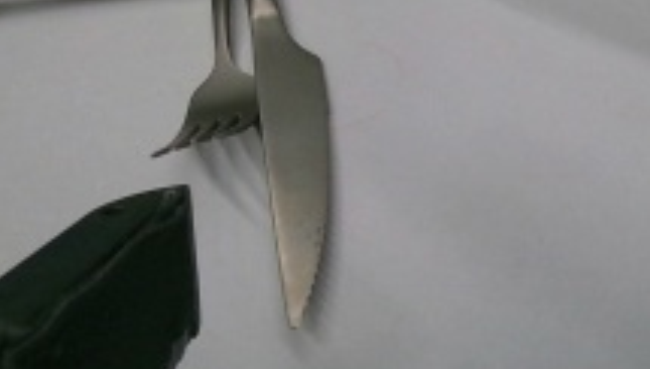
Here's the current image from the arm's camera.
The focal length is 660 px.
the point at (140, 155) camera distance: 205 mm.
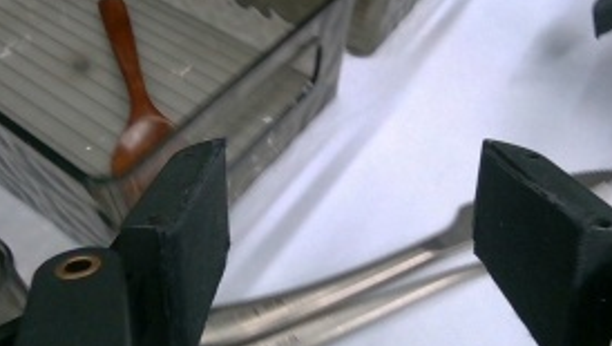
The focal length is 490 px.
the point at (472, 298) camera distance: 210 mm.
